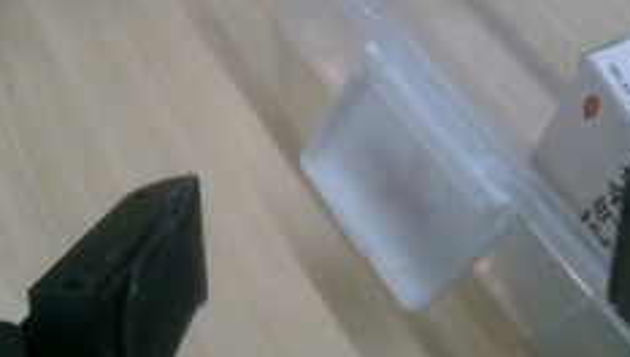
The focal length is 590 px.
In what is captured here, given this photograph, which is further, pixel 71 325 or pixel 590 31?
pixel 590 31

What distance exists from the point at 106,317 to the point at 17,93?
266 millimetres

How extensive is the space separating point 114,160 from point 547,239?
7.86 inches

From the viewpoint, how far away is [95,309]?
2.59 inches

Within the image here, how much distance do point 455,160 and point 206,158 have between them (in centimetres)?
14.7

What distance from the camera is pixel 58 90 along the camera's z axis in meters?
0.295

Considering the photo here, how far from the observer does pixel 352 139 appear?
0.190m

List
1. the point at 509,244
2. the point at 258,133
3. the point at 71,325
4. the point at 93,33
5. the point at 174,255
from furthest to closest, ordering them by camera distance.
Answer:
the point at 93,33 > the point at 258,133 > the point at 509,244 > the point at 174,255 > the point at 71,325

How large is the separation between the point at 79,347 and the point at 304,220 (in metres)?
0.190

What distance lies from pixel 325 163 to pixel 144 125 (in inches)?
4.68

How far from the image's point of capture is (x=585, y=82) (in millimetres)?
169

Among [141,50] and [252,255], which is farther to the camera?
[141,50]

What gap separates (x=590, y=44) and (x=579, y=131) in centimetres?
12.0

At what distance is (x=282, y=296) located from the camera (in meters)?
0.243

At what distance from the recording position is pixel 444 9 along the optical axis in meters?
0.294

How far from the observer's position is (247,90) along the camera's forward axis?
0.937 ft

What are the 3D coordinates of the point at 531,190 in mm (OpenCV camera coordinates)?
(55, 3, 147)

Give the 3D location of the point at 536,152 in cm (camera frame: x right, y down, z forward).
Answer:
(8.4, -1.0, 21.7)

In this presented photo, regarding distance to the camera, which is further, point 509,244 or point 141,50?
point 141,50

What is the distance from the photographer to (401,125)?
0.168 metres

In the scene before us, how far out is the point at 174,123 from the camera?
0.281m

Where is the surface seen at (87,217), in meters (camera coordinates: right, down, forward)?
(-0.099, 0.017, 0.265)

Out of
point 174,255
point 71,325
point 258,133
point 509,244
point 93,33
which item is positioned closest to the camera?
point 71,325
